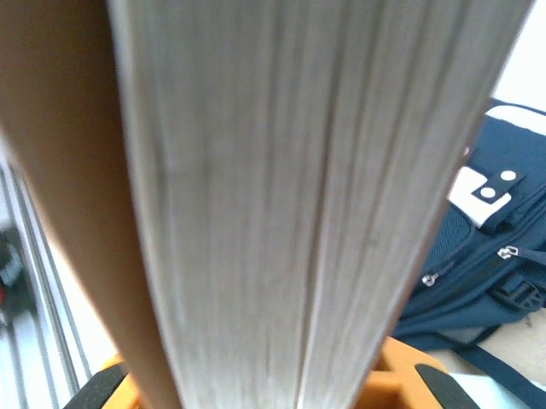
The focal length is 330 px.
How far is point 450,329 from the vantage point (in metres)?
0.295

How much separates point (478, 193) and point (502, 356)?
161 mm

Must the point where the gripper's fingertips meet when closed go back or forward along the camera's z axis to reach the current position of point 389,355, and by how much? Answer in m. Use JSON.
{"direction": "back", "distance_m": 0.029}

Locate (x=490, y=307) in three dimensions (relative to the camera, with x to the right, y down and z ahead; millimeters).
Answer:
(199, 95, 303)

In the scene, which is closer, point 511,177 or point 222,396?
point 222,396

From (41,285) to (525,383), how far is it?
56.5 centimetres

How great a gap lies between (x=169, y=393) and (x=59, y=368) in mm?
423

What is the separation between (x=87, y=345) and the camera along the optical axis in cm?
38.9

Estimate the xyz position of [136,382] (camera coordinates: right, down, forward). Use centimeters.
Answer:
(-2.3, 3.0, 5.5)

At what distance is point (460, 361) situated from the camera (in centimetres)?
30.4

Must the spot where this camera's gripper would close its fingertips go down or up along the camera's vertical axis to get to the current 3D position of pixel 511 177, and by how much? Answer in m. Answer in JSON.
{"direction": "up", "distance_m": 0.064}

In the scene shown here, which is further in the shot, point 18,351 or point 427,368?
point 18,351

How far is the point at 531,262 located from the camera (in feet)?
1.029

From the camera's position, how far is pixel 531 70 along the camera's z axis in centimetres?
52.2

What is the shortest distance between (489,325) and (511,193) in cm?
14.1

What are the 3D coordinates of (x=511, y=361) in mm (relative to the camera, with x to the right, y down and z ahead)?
(218, 146, 304)

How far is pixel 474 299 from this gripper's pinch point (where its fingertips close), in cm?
29.0

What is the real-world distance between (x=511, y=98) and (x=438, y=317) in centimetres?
46.5

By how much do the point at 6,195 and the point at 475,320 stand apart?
763mm

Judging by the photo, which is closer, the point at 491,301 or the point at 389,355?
the point at 389,355

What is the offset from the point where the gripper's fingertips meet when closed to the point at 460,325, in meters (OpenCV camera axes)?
(0.165, 0.073, 0.202)

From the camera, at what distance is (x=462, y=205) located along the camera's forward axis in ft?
1.151

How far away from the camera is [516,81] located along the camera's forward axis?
0.548 m

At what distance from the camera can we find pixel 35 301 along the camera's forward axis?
445 millimetres

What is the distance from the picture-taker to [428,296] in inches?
11.85
